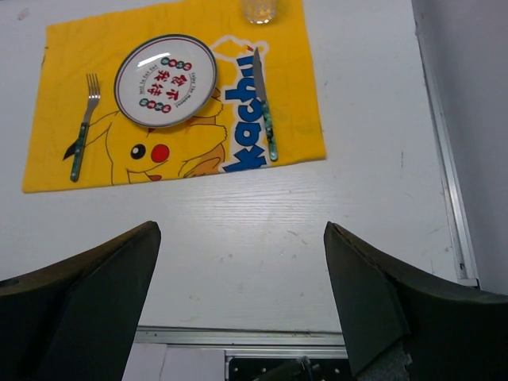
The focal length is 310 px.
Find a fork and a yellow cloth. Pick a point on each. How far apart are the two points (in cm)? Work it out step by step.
Fork: at (94, 89), depth ~ 61.0 cm
Yellow cloth: at (92, 44), depth ~ 64.3 cm
Gap across the image ~ 10.9 cm
Depth gap = 64.3 - 61.0 = 3.3 cm
Distance = sqrt(gap across the image**2 + depth gap**2) = sqrt(10.9**2 + 3.3**2) = 11.4 cm
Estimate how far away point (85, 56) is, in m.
0.636
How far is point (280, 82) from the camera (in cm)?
55.5
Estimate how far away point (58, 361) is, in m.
0.075
